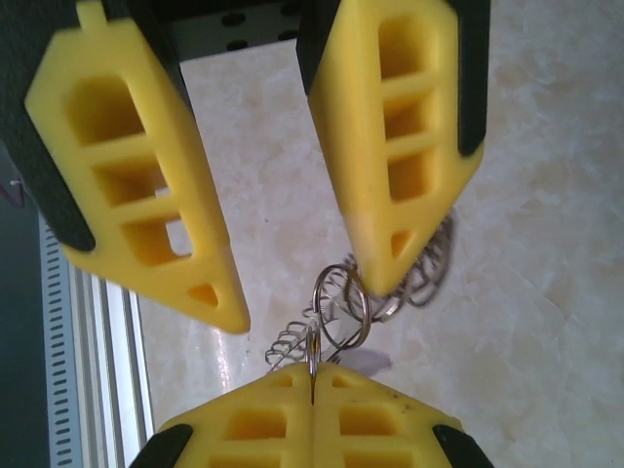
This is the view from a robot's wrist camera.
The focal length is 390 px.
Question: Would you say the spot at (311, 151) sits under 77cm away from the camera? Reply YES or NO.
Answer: YES

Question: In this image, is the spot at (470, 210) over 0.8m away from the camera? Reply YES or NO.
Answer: NO

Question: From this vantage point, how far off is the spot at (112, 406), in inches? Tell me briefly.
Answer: The estimated depth of the spot at (112, 406) from the camera is 17.1in.

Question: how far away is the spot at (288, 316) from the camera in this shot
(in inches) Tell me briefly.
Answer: The estimated depth of the spot at (288, 316) from the camera is 16.8in.

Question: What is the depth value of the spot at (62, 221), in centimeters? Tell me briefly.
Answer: The depth of the spot at (62, 221) is 6.6cm.

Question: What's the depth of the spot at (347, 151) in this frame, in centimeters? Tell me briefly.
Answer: Looking through the camera, the spot at (347, 151) is about 8.3cm away.

